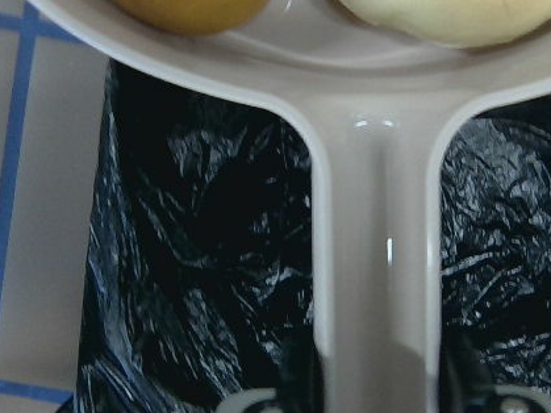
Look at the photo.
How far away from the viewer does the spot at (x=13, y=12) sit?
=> Depth: 392 mm.
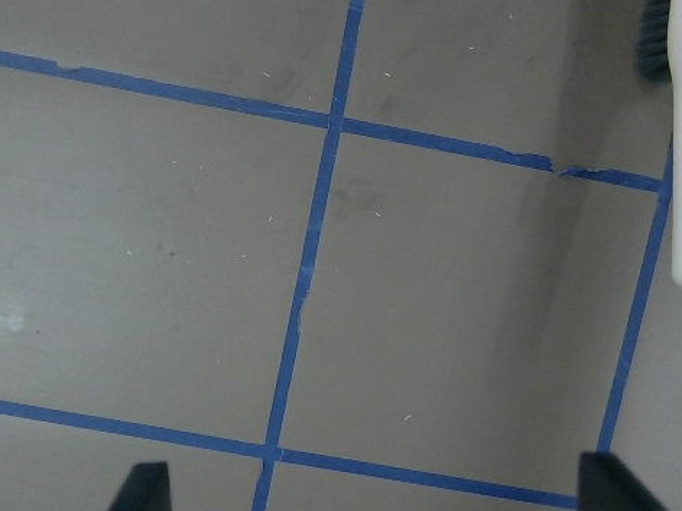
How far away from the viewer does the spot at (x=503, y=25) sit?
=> Depth: 451 mm.
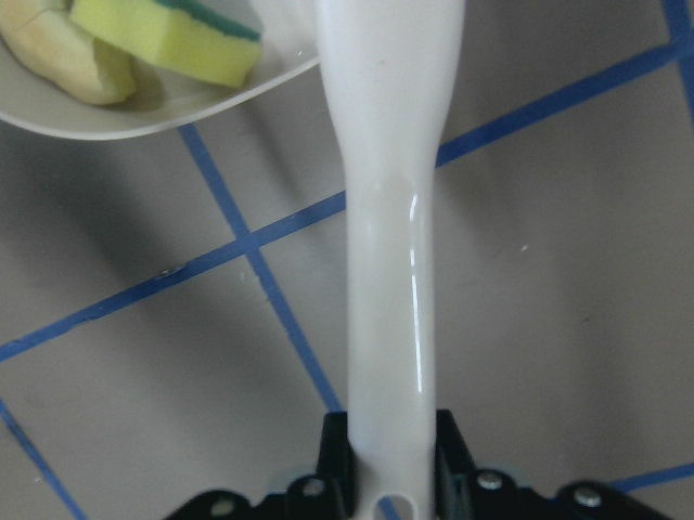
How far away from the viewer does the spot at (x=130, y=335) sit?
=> Depth: 329 mm.
